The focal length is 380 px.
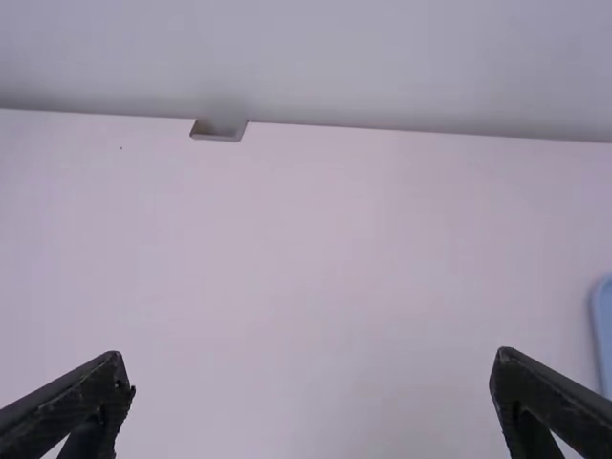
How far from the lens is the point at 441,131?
418 millimetres

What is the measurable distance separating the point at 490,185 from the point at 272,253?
213 mm

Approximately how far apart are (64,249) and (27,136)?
0.204 metres

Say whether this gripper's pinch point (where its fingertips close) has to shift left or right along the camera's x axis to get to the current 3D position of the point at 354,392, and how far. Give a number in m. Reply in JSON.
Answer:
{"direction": "right", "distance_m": 0.034}

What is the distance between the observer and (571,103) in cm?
36.0

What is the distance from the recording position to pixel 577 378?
25.9 centimetres

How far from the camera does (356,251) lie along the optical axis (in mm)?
330

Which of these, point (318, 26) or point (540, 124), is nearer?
point (318, 26)

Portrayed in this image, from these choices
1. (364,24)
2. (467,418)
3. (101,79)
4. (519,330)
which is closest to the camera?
(467,418)

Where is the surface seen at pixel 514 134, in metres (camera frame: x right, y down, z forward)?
(0.224, -0.108, 0.401)

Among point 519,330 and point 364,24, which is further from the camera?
point 364,24

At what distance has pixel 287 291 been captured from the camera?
318mm

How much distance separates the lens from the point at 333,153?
393 millimetres

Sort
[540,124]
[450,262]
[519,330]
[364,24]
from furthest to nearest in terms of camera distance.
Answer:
[540,124]
[364,24]
[450,262]
[519,330]

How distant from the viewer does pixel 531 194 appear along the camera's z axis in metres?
0.339

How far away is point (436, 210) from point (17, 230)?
1.394ft

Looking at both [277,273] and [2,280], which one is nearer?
[277,273]

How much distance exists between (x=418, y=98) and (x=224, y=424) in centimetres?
35.1

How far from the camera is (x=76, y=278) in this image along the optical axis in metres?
0.351

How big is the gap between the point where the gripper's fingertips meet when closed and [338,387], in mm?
197

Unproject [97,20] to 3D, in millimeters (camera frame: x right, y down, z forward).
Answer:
(-219, -223, 387)

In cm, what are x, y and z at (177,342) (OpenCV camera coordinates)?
(-10.7, 8.9, 30.7)

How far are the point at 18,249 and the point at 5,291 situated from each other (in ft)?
0.153

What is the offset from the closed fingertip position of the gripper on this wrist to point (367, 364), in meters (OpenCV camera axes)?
(0.045, 0.063, 0.185)

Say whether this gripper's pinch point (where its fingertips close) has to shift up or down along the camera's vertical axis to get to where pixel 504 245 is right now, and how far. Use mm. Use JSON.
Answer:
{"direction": "up", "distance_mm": 25}

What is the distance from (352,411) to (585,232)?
244 mm

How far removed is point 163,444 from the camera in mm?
269
